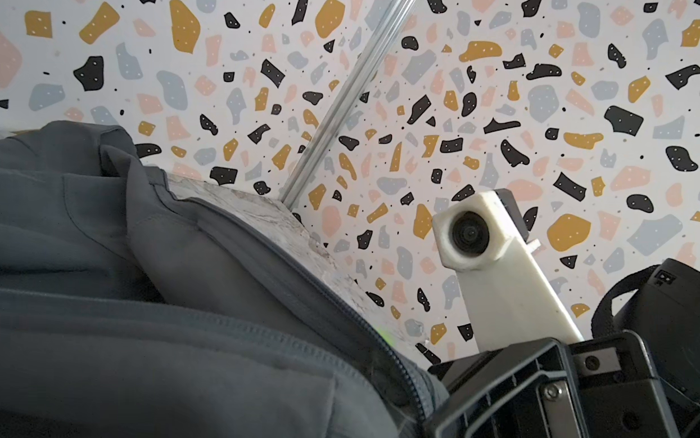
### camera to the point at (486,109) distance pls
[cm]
around 69.3 cm

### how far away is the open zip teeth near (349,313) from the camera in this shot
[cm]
around 13.7 cm

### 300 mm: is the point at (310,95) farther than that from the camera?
yes

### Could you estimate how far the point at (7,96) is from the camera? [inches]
around 18.5 in

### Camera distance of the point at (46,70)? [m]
around 0.482 m

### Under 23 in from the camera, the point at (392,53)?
no

